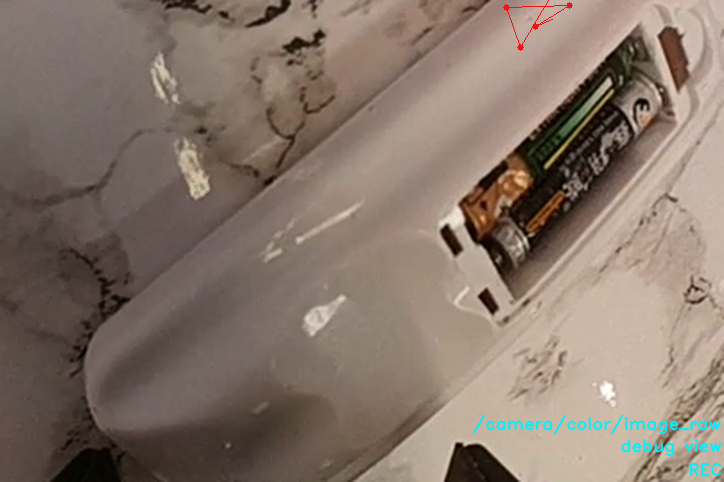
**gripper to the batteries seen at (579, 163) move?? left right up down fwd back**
Estimate: 47 millimetres to the right, 50 millimetres up and 18 millimetres forward.

